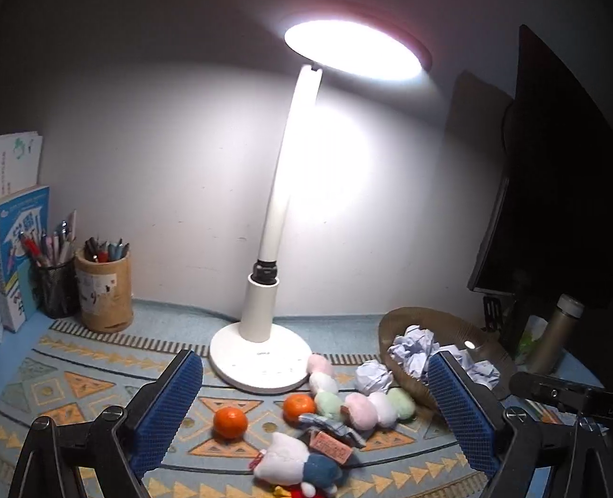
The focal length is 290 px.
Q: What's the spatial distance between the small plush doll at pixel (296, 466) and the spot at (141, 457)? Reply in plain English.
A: Straight-line distance, the small plush doll at pixel (296, 466) to the spot at (141, 457): 0.226 m.
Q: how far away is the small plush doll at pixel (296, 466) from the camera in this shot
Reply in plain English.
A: The depth of the small plush doll at pixel (296, 466) is 0.223 m.
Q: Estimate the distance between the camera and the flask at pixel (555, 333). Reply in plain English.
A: The range from the camera to the flask at pixel (555, 333) is 0.444 m.
